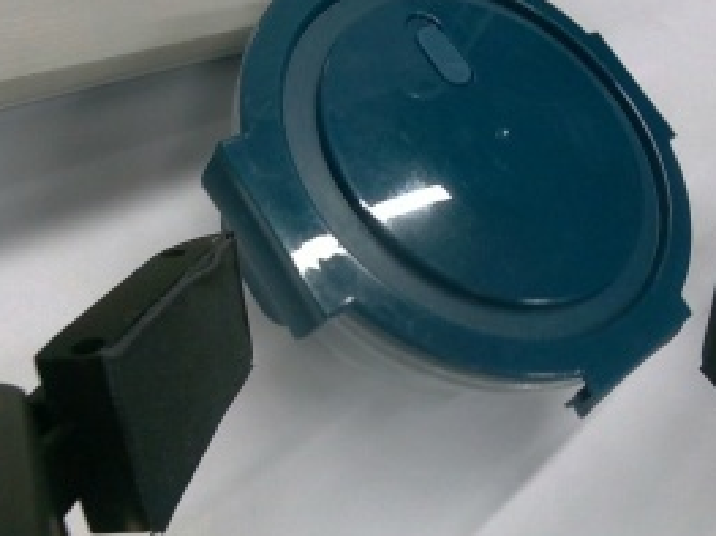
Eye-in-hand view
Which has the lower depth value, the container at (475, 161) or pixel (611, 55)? container at (475, 161)
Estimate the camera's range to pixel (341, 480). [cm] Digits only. 18.4
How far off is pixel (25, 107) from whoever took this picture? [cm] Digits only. 20.7
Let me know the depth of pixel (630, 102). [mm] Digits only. 195
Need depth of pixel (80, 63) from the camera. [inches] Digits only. 8.1
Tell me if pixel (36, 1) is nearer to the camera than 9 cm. No.
